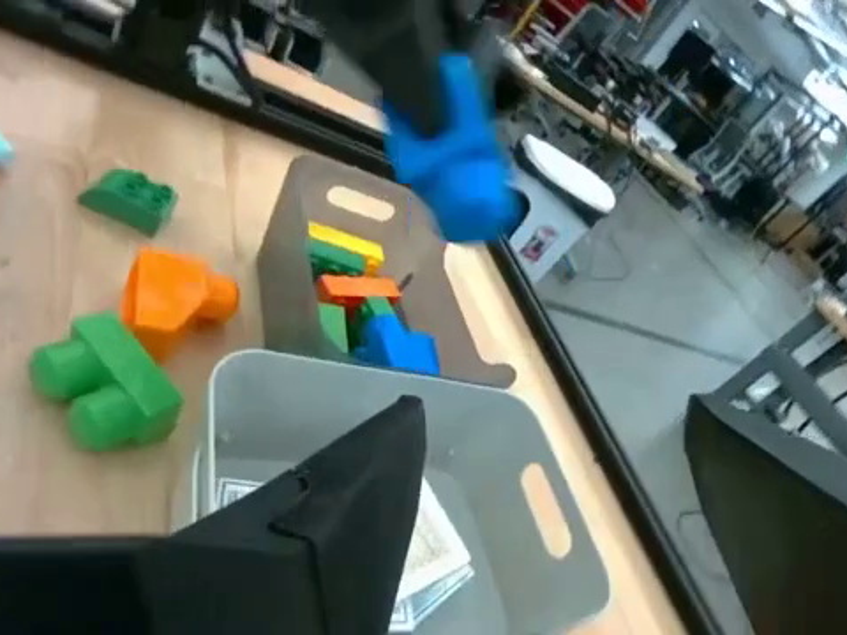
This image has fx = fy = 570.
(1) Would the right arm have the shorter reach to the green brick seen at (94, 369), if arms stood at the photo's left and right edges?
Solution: no
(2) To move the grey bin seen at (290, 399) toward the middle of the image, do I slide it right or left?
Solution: right
